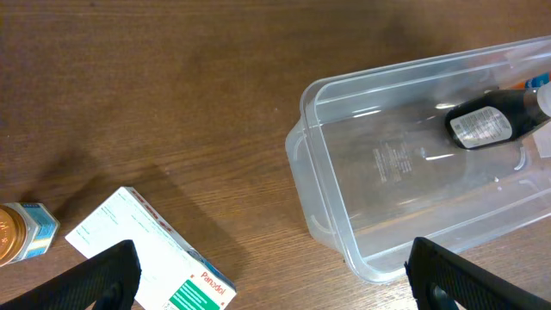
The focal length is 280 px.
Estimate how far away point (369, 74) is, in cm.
19.1
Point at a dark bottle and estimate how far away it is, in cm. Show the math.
Location: (494, 119)
Edges: (494, 91), (506, 142)
Apparent size = sqrt((506 - 494)^2 + (142 - 91)^2) = 52 px
True size ≈ 4.9 cm
Distance = focal length * true size / apparent size = 280 * 4.9 / 52 = 26.4 cm
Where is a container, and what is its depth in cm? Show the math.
Location: (29, 226)
Edges: (29, 203), (29, 257)
Apparent size = 257 - 203 = 54 px
True size ≈ 3.7 cm
Distance = focal length * true size / apparent size = 280 * 3.7 / 54 = 19.2 cm
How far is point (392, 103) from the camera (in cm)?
29.3
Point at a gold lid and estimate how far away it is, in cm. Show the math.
Location: (14, 216)
Edges: (13, 209), (13, 257)
Apparent size = 257 - 209 = 48 px
True size ≈ 3.0 cm
Distance = focal length * true size / apparent size = 280 * 3.0 / 48 = 17.5 cm
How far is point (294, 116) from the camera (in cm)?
28.1
